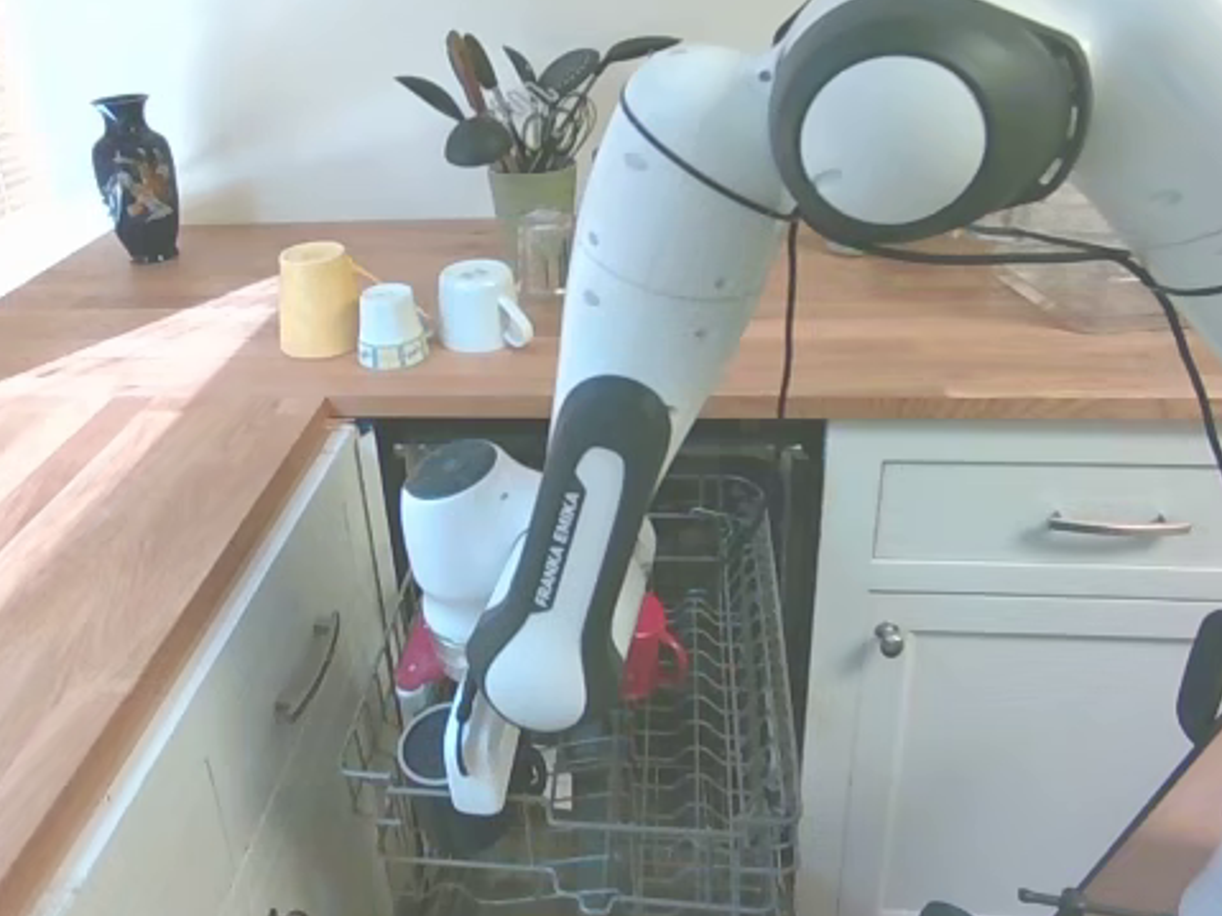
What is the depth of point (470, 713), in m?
0.725
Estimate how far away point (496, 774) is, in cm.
73.7
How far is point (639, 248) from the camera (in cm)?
57.4
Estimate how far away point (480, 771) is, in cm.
72.4
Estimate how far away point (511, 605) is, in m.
0.736
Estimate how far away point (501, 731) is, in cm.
76.4
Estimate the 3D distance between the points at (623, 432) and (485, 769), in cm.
30.4
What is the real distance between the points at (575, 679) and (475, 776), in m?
0.157
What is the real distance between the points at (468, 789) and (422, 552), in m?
0.182
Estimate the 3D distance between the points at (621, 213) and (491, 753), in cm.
40.3
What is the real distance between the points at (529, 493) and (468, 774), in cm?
21.1
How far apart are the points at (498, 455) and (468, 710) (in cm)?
18.5
